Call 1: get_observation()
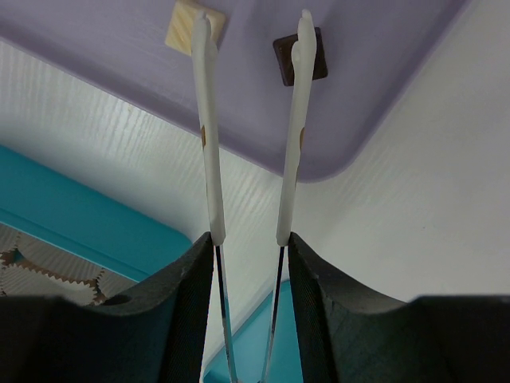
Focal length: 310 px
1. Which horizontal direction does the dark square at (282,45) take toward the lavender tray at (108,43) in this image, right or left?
Left
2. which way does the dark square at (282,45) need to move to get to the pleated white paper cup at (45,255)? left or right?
Left
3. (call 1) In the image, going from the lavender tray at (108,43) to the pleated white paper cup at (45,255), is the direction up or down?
Down
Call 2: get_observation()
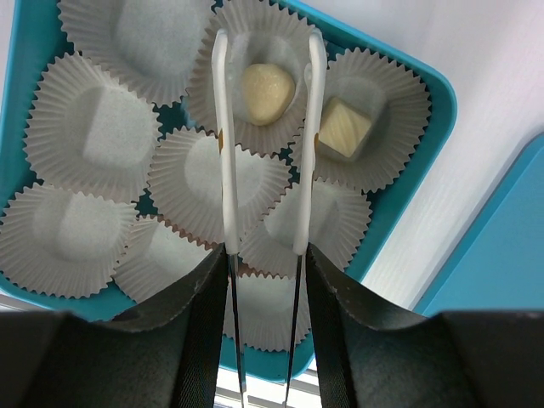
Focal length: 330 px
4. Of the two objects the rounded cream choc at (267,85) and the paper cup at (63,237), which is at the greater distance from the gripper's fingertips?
The paper cup
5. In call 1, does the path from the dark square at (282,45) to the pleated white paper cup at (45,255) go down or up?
Down
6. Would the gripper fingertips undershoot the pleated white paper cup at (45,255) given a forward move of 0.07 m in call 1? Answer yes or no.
No
